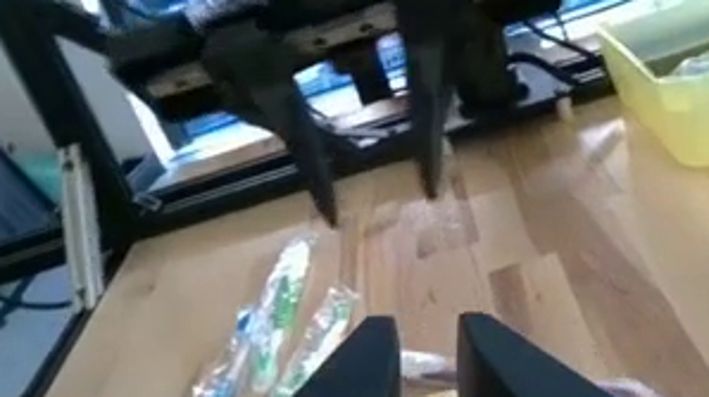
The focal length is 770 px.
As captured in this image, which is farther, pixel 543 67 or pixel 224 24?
pixel 543 67

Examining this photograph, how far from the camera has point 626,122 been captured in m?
0.59

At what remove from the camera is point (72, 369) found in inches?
21.36

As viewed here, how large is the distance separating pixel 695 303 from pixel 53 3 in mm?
527

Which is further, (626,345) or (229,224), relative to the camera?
(229,224)

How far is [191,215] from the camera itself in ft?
2.32

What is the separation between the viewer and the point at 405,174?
2.124 feet

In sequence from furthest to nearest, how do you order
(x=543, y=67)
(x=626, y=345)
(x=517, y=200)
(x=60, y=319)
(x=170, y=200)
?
(x=170, y=200), (x=543, y=67), (x=60, y=319), (x=517, y=200), (x=626, y=345)

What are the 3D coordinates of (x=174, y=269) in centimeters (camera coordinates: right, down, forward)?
(-14.6, 5.9, 63.2)

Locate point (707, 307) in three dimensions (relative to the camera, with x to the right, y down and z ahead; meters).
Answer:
(0.175, 0.054, 0.376)

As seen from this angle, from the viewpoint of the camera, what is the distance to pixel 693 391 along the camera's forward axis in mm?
332

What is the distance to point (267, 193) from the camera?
69.7 centimetres

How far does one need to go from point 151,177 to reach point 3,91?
107.52 inches

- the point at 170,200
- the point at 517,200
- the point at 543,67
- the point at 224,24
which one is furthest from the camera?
the point at 170,200

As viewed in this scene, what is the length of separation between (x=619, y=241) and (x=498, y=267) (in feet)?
0.24

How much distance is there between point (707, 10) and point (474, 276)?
33.4 cm

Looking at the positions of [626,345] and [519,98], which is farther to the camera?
[519,98]

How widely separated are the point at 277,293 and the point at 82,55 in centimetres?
29.3

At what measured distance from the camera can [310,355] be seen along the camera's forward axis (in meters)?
0.45

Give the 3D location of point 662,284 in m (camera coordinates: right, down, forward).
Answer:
(0.164, 0.046, 0.405)

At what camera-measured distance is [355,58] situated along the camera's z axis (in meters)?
0.32

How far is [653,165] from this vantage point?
0.52 meters

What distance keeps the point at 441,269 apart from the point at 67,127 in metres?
0.37
